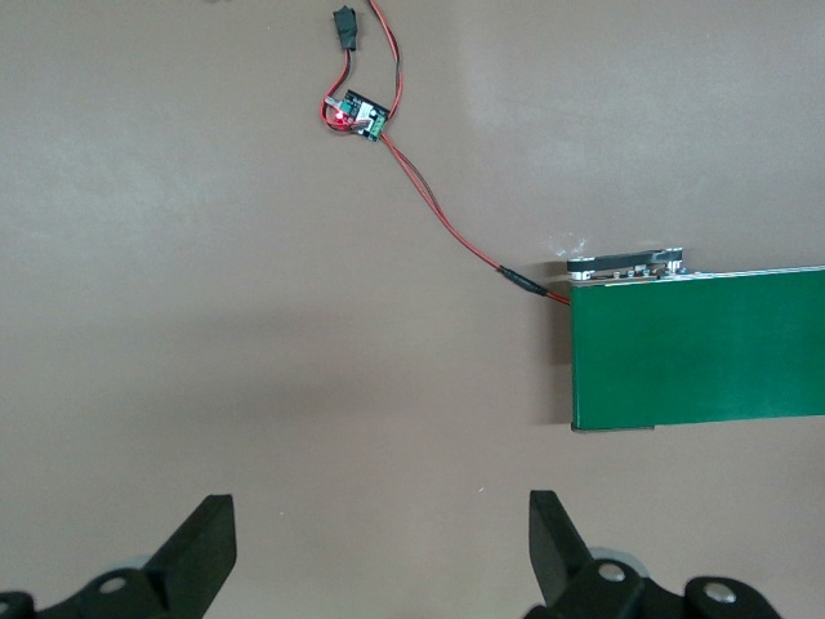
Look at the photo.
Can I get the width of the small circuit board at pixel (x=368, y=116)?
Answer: 35mm
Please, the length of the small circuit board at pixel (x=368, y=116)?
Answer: 50mm
